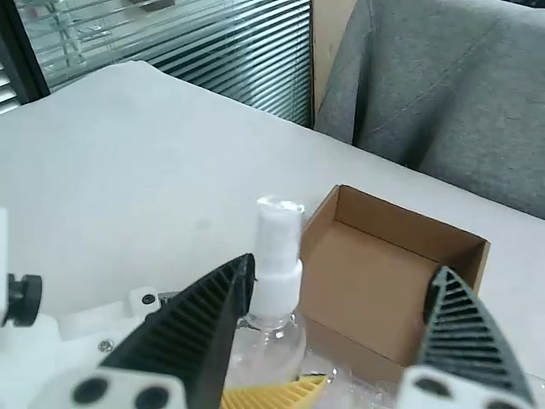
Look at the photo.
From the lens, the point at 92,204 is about 0.480 meters away.
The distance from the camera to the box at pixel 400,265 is 0.431 meters.
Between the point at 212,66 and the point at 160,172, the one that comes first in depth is the point at 160,172.
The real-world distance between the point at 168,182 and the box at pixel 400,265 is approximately 0.311 meters.
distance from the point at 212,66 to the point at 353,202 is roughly 0.795 meters
